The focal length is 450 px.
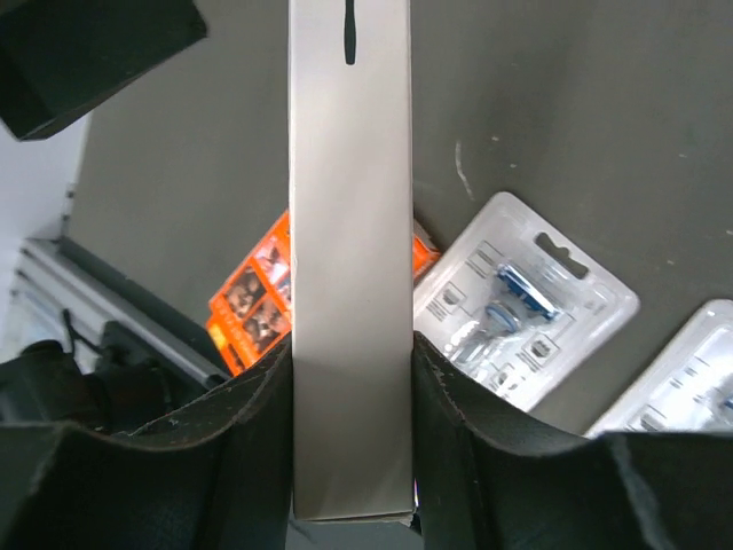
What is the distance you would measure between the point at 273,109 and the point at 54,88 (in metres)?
0.235

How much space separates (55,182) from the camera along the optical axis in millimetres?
569

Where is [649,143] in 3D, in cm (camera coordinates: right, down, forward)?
(15.4, -7.3, 24.1)

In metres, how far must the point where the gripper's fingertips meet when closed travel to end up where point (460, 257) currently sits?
0.158

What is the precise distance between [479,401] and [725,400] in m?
0.211

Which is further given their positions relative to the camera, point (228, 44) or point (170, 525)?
point (228, 44)

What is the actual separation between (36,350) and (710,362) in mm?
451

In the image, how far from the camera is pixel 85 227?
507mm

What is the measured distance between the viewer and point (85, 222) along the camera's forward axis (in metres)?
0.506

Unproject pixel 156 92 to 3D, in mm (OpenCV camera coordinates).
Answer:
(-208, -184, 440)

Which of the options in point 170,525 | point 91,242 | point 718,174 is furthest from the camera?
point 91,242

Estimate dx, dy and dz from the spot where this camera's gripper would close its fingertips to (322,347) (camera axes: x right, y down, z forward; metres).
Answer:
(-0.008, -0.002, -0.033)

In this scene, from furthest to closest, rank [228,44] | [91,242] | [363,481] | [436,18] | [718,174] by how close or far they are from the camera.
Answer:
1. [91,242]
2. [228,44]
3. [436,18]
4. [718,174]
5. [363,481]

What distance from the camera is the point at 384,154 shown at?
120 millimetres

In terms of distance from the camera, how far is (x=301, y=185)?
0.387 ft

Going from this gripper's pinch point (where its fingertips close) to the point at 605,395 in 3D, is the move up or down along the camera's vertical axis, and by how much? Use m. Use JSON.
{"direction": "down", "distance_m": 0.046}

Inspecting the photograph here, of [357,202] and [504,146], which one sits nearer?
[357,202]

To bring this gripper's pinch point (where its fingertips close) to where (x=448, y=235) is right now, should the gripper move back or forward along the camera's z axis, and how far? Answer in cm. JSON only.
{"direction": "forward", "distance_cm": 14.8}

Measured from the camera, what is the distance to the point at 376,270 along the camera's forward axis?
0.118 m

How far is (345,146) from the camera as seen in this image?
118 mm

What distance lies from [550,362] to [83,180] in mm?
521

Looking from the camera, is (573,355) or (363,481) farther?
(573,355)

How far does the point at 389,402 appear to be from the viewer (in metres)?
0.117

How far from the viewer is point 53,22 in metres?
0.140

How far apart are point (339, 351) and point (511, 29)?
0.254 meters

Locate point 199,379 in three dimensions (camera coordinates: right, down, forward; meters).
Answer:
(-0.152, 0.092, 0.407)
